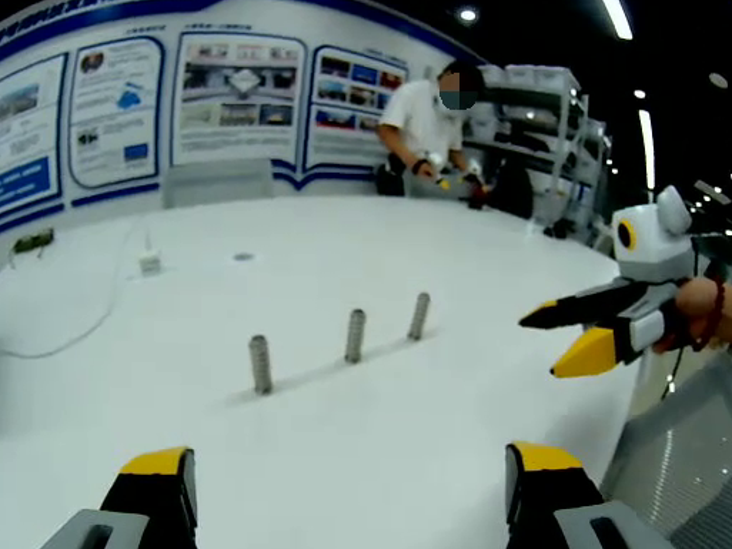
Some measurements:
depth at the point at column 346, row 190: 2.6 metres.
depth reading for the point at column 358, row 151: 2.5 metres.
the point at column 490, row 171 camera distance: 3.1 metres.
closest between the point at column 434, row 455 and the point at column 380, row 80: The point at column 434, row 455.
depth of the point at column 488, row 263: 0.7 metres.
